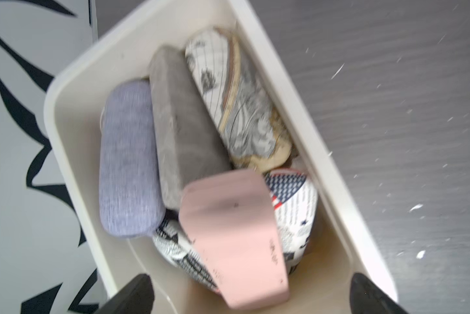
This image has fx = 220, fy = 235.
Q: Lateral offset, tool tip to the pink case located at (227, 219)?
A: left: 1.3 centimetres
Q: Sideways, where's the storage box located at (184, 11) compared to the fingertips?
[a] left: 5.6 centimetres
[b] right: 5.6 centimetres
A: a
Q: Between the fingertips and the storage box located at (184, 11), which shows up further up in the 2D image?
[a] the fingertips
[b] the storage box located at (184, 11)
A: b
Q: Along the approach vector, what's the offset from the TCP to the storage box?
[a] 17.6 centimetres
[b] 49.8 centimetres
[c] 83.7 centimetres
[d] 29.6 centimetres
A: a
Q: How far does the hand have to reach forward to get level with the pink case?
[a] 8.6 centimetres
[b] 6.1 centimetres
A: b
